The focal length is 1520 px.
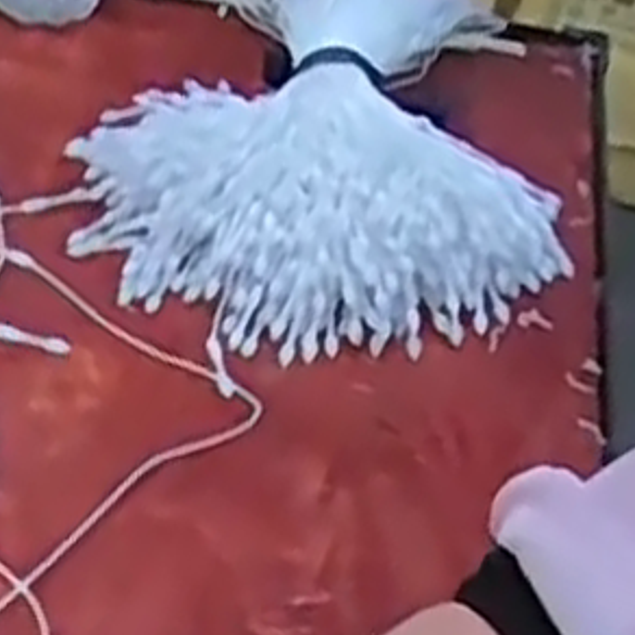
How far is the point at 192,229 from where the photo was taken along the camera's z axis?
613 millimetres

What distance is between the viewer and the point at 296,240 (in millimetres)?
595

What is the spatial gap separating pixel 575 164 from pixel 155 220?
0.220 metres

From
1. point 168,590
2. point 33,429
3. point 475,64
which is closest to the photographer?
point 168,590

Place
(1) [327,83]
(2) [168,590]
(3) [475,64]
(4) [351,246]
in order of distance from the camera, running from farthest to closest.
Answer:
(3) [475,64]
(1) [327,83]
(4) [351,246]
(2) [168,590]

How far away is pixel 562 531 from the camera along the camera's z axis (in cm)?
35.3

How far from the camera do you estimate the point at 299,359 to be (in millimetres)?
588

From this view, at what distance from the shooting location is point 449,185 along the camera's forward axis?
61.8 centimetres

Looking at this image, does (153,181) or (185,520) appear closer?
(185,520)

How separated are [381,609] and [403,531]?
3.7cm

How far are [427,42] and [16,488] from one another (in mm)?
319

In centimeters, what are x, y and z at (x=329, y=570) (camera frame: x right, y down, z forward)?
(0.4, 8.3, 49.7)

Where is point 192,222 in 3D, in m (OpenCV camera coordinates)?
(-0.050, -0.038, 0.613)

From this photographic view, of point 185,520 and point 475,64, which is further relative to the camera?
point 475,64

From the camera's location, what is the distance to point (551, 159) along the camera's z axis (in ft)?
2.407

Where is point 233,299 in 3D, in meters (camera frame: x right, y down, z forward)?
(-0.033, -0.007, 0.600)

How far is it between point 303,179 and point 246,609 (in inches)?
7.85

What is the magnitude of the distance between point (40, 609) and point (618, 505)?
0.656ft

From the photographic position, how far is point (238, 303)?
1.964 feet

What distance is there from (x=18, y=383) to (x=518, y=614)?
26.6cm

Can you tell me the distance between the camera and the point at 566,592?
34.1 cm

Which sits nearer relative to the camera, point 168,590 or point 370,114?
point 168,590

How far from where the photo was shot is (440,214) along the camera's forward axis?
60.5cm
